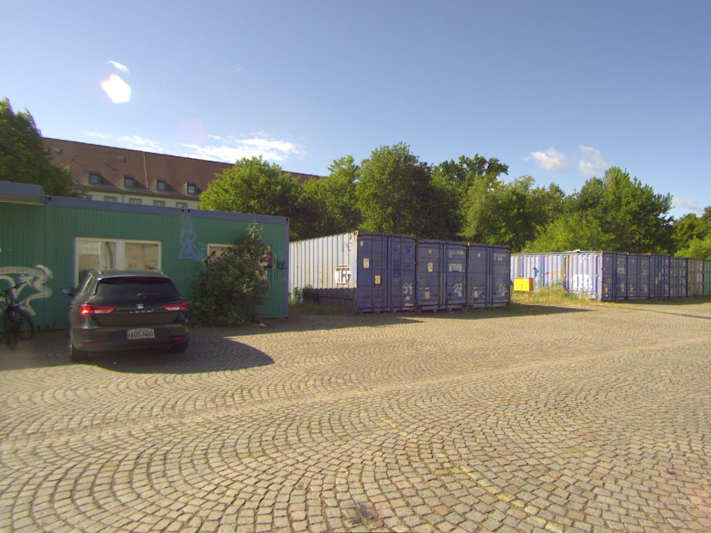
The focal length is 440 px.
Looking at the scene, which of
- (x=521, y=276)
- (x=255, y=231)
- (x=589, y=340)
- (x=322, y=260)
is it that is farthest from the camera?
(x=521, y=276)

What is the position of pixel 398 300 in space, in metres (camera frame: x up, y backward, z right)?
(-1.14, -15.35, 1.52)

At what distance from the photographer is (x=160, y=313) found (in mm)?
7017

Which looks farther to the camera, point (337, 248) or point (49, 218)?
point (337, 248)

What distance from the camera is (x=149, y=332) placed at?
6992mm

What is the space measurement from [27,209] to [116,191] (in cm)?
5745

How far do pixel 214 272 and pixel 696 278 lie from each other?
31158 millimetres

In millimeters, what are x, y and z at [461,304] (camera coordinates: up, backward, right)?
(-1438, -16888, 4154)

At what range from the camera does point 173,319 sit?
23.5ft

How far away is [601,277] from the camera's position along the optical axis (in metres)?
22.0

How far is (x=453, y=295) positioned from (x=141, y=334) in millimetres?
11992

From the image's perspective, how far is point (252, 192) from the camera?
31747 mm

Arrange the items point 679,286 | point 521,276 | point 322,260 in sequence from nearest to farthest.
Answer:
point 322,260 → point 521,276 → point 679,286

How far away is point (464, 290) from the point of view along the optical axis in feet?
55.6

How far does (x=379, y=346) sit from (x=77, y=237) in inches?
304

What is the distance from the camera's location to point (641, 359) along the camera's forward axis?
7.56 meters

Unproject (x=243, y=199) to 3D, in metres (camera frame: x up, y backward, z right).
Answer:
(4.65, -32.07, -8.02)

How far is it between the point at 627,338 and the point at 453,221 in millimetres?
31890

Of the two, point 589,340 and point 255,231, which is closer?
point 589,340

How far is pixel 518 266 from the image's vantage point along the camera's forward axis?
26392 millimetres

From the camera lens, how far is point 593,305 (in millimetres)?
18154

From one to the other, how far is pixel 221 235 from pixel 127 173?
6107 cm

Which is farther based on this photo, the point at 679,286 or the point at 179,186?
the point at 179,186
